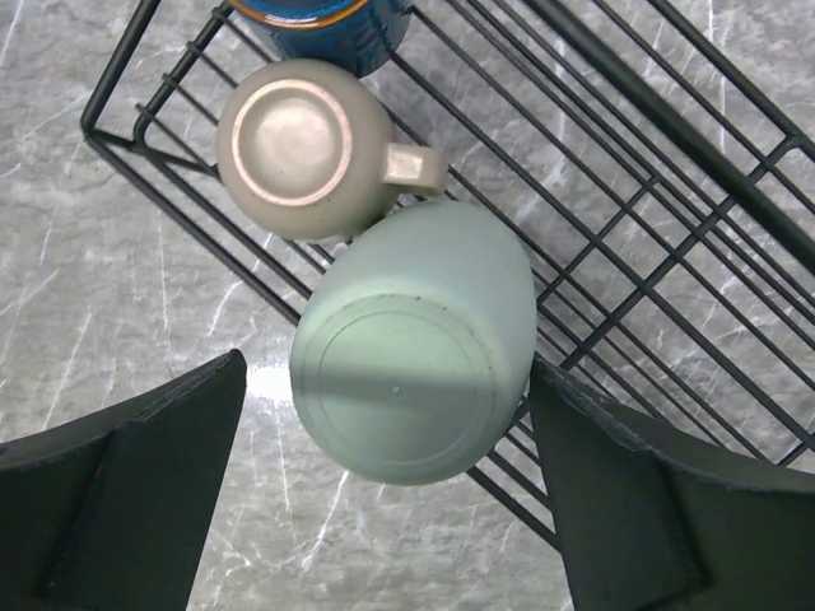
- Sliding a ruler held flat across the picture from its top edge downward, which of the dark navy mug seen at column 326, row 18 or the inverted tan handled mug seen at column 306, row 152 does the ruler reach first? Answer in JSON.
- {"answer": "the dark navy mug"}
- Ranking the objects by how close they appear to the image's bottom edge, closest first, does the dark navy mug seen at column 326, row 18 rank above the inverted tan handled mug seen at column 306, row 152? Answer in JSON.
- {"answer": "no"}
